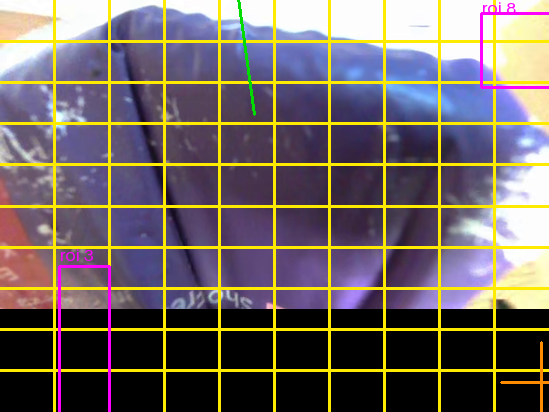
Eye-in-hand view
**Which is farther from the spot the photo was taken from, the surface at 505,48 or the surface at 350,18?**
surface at 505,48

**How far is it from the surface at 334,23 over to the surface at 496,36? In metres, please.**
0.474

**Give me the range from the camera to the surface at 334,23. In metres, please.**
0.558

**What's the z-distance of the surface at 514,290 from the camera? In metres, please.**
0.636

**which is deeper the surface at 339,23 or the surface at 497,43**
surface at 497,43

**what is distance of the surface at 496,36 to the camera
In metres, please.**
0.709

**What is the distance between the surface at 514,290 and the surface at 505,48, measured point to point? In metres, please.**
0.584

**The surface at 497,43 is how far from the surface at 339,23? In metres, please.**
0.464

